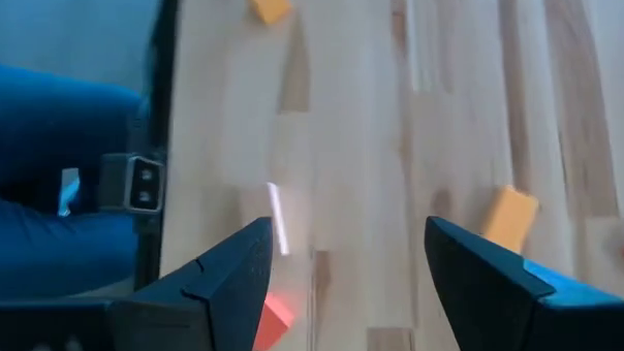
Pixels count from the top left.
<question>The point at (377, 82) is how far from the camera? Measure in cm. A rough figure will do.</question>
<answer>32 centimeters</answer>
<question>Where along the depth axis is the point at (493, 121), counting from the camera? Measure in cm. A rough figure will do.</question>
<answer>30 centimeters</answer>
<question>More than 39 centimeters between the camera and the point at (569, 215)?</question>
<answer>no</answer>
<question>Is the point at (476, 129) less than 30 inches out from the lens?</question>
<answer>yes</answer>
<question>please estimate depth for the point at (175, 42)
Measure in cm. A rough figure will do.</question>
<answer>33 centimeters</answer>
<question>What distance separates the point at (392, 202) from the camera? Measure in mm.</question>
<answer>297 millimeters</answer>
